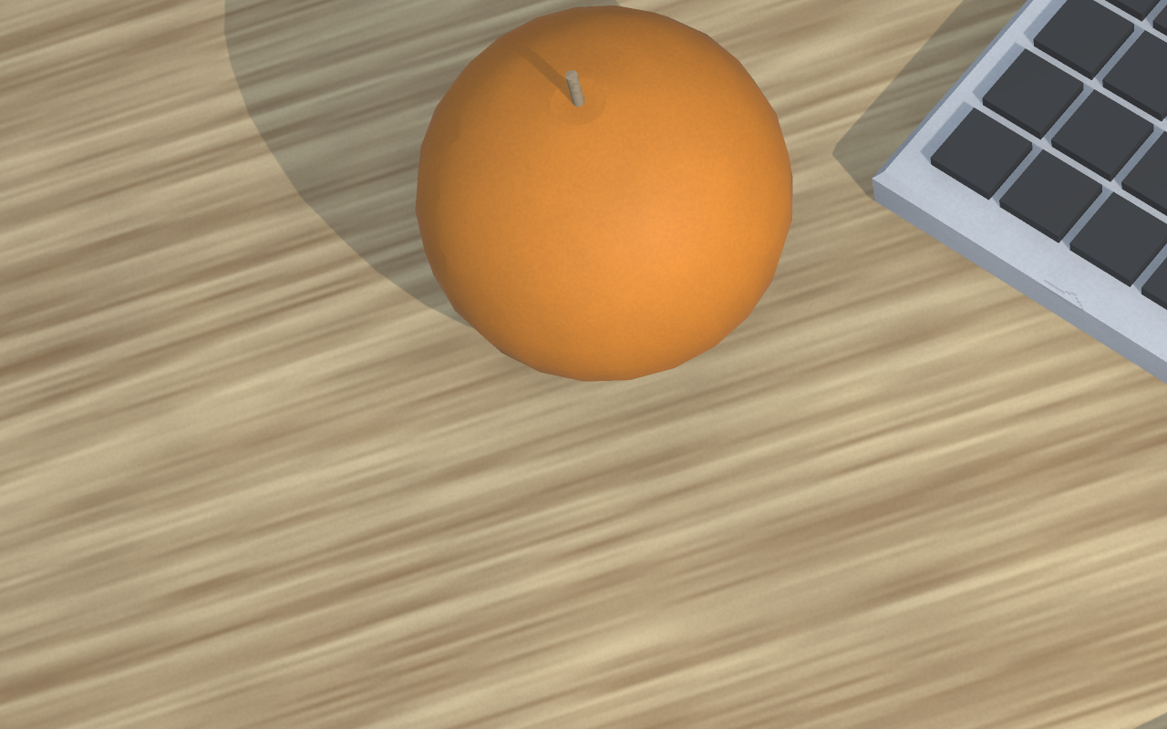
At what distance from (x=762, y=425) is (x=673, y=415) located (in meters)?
0.020

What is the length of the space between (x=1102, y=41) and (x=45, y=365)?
25.1cm

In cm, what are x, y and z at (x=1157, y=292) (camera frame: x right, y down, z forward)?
(12.3, -1.5, 76.2)

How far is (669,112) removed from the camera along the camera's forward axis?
2.414 ft

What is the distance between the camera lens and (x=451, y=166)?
74.6 centimetres

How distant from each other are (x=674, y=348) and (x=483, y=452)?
2.32 inches

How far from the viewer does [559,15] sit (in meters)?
0.761

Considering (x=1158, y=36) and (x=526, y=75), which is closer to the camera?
(x=526, y=75)

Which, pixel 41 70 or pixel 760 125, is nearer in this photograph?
pixel 760 125

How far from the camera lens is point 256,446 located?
31.34 inches

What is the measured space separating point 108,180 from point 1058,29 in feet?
0.736

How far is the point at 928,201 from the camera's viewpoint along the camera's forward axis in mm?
784

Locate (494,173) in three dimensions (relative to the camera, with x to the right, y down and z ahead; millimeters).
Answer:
(-18, -40, 737)

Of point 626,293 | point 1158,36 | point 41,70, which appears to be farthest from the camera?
point 41,70

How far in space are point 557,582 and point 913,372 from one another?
91 millimetres

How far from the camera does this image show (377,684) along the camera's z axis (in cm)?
76.4

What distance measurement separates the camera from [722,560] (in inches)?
30.14

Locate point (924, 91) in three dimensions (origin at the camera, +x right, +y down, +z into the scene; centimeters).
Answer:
(7.8, -6.3, 81.4)

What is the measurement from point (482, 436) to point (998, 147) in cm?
13.1

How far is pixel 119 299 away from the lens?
82.0 cm

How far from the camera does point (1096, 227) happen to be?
0.771 m

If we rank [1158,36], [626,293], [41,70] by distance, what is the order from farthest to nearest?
[41,70], [1158,36], [626,293]
